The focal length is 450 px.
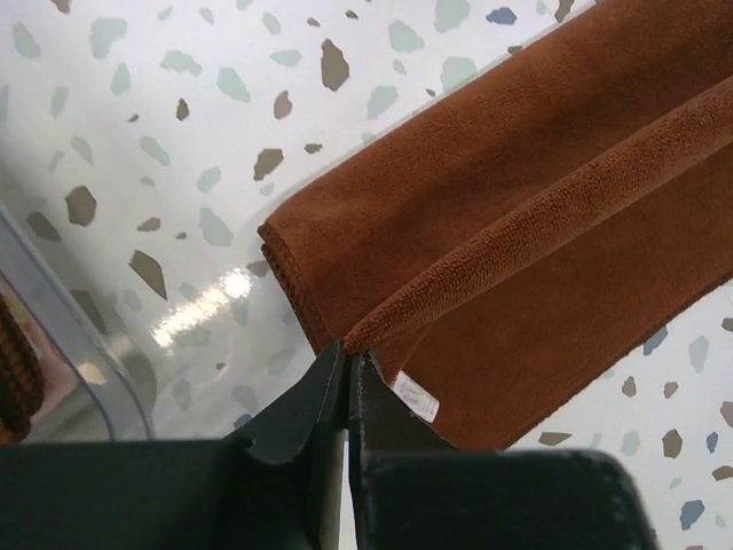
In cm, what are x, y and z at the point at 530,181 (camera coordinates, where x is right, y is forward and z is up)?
(7.7, 21.9, 4.8)

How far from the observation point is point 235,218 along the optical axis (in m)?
0.220

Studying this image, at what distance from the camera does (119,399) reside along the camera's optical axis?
0.133 m

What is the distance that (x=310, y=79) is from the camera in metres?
0.221

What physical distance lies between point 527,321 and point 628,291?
2.32 inches

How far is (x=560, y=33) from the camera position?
22.8 cm

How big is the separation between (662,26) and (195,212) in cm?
25.5

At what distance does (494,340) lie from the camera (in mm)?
227

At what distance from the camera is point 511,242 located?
0.467ft

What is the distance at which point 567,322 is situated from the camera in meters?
0.233

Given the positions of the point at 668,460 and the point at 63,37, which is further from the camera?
the point at 668,460

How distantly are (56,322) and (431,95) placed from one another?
0.620ft

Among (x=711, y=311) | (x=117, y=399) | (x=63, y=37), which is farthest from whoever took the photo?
(x=711, y=311)

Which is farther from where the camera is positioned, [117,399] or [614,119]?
[614,119]

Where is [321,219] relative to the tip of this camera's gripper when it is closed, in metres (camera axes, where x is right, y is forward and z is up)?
(-0.016, 0.059, 0.052)

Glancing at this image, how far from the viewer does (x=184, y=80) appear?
215mm

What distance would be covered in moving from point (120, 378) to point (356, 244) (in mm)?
111

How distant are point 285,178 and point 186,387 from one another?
4.54 inches

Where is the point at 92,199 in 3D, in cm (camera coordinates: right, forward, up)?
(-13.6, 21.3, 3.8)

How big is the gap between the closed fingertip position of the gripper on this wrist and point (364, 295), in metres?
0.059

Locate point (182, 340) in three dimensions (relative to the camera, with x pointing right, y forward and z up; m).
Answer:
(-0.094, 0.220, -0.031)

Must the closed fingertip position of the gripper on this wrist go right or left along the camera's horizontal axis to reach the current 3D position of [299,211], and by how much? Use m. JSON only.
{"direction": "left", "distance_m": 0.027}

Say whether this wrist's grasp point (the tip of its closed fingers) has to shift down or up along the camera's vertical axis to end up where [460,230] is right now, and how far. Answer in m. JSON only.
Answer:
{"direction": "up", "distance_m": 0.047}

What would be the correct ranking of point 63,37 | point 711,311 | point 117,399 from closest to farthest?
point 117,399, point 63,37, point 711,311

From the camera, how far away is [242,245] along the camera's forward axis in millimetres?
221

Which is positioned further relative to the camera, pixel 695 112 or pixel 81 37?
pixel 81 37
